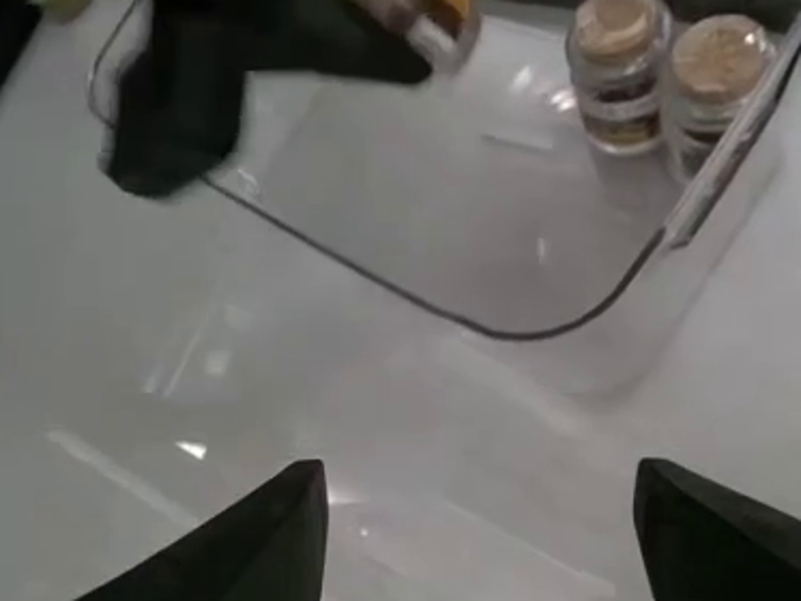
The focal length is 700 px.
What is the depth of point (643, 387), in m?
0.27
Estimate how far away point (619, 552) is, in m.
0.26
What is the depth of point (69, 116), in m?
0.48
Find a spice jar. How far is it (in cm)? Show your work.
Pixel: (621, 22)
Opposite edges: (569, 63), (657, 71)
Size in the image = sqrt((657 - 569)^2 + (71 - 63)^2) = 88 px
Physical size ≈ 3.2 cm
Distance = focal length * physical size / size in the image = 700 * 3.2 / 88 = 25.5 cm
